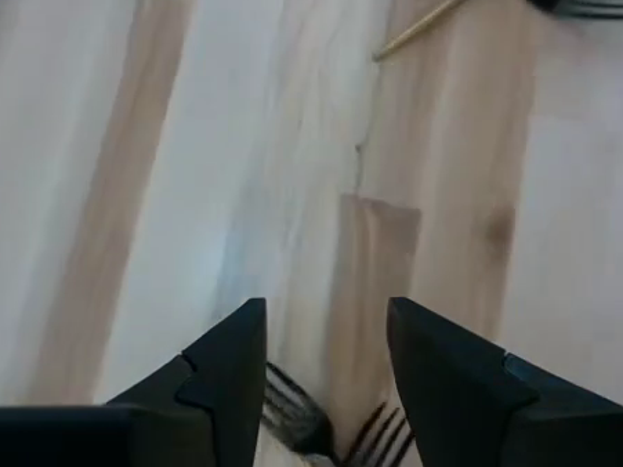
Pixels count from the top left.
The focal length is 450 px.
Operator: Estimate the camera's range to the spot at column 558, row 206. Give it in centimeters. Number only.
Robot: 21.8
Operator: what depth is the spot at column 73, row 158 at
Give it in centimeters. Number only.
Robot: 21.2
Operator: how about the spot at column 76, row 91, is it farther than 14 cm from the camera
(Y/N)
Robot: Y
Operator: Depth of the spot at column 513, row 249 from the viewer, in centimeters? Number only.
Robot: 21.4
Operator: what is distance of the spot at column 285, row 419 to the camera
Give it in centimeters. Number only.
Robot: 19.8
Operator: How far is the spot at column 370, row 126 from where the picture was taken, in centimeters? Number only.
Robot: 22.0
